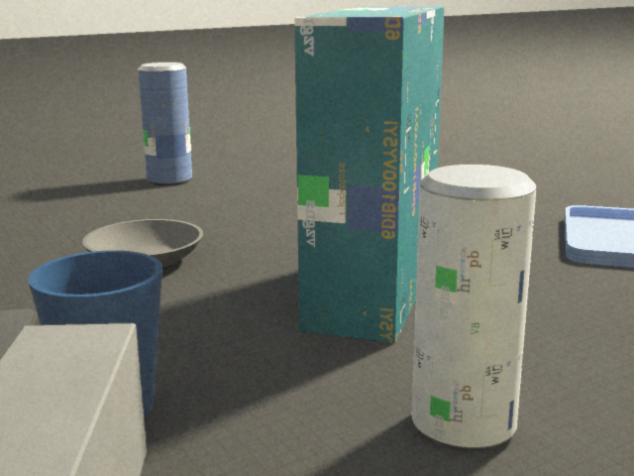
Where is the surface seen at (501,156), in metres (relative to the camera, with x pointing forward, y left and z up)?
(1.029, -0.238, 0.105)

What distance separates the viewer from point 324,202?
0.49 meters

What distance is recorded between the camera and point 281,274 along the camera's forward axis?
627 mm

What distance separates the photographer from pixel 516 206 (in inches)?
13.90

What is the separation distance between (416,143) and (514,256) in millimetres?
176

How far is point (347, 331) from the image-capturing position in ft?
1.69

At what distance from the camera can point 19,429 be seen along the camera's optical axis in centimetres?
28.0

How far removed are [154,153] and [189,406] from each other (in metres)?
0.50

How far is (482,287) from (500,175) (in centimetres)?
5.4

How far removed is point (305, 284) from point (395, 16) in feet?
0.57

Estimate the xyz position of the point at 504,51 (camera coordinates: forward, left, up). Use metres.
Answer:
(2.425, -0.570, 0.567)

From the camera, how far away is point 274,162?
39.75 inches

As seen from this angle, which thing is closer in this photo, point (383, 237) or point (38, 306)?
point (38, 306)

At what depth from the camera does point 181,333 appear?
52.3 centimetres

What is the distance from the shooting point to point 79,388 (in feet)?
1.01

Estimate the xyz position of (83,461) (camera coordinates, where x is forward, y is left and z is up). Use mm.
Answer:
(268, 80, -77)

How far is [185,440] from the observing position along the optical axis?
0.40m

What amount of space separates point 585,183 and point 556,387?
0.49m

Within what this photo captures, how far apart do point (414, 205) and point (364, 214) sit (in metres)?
0.06

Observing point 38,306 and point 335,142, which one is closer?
point 38,306
